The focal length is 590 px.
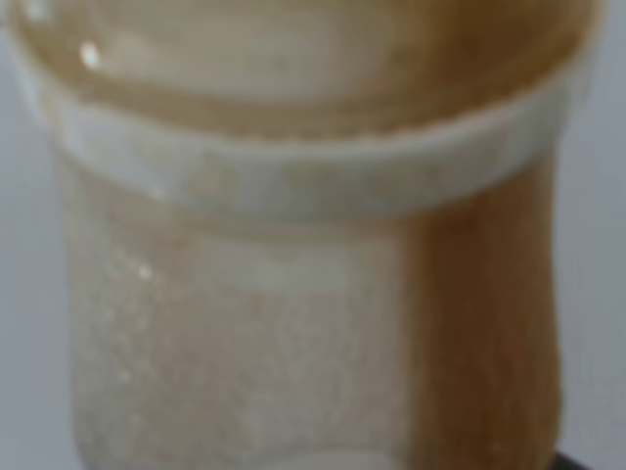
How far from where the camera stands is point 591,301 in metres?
0.302

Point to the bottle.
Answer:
[293,294]

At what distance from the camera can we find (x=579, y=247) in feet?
1.010

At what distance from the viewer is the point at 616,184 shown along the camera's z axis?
1.015ft

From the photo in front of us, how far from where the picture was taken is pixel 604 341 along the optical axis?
0.976 ft
